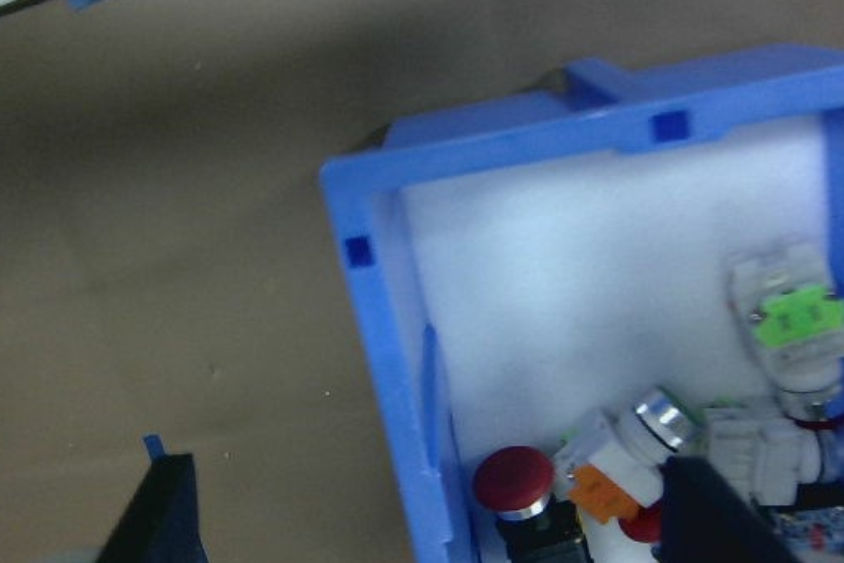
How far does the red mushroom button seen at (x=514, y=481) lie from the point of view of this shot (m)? Around 0.349 m.
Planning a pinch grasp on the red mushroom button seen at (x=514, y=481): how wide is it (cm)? Close to 3.9 cm.
